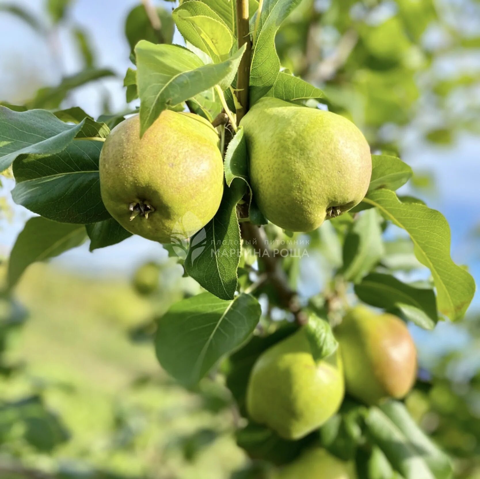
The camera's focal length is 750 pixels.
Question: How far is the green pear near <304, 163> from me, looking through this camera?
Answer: Approx. 404mm

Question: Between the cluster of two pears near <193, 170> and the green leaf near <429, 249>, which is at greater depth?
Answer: The green leaf

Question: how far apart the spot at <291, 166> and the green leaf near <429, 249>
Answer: Approx. 134mm

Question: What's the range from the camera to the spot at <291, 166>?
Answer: Approx. 403mm

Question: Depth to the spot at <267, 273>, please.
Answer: Approx. 586mm

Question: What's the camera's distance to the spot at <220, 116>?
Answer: Approx. 451mm

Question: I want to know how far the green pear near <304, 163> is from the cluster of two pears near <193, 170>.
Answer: Approx. 60mm

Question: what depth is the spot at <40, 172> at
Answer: Approx. 443mm

